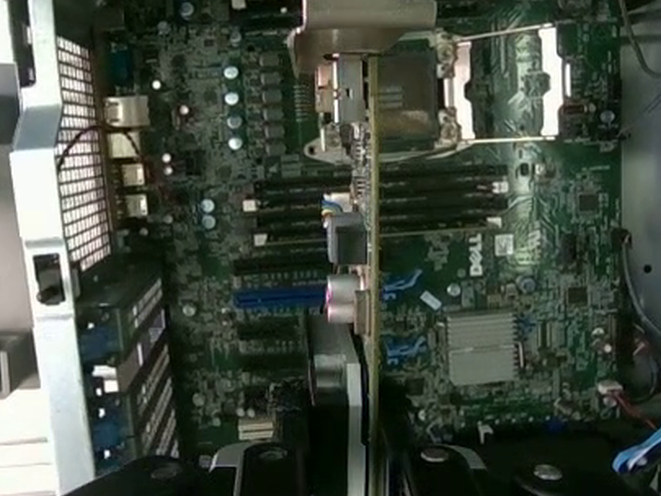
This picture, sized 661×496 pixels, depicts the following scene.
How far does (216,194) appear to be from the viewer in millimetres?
386

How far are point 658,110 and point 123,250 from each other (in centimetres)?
33.9

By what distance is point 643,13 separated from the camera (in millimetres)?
397

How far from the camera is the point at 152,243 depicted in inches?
15.29

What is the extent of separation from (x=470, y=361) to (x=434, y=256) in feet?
0.228

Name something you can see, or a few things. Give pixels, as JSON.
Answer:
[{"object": "gpu", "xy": [361, 66]}]

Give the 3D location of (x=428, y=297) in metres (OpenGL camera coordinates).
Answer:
(0.061, -0.031, -0.405)

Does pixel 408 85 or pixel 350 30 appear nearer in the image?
pixel 350 30

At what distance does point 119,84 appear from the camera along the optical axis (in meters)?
0.365

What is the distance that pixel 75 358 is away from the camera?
0.246 metres

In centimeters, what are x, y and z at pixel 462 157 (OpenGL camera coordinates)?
(8.0, 5.5, -39.1)

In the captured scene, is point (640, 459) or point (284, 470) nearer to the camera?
point (284, 470)

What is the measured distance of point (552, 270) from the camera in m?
0.408

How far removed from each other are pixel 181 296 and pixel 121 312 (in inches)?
4.26

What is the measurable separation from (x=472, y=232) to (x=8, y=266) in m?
0.292

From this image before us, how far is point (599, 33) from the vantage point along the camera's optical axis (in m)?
0.386

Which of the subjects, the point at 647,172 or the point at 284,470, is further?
the point at 647,172

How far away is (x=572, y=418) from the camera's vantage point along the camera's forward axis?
422 mm
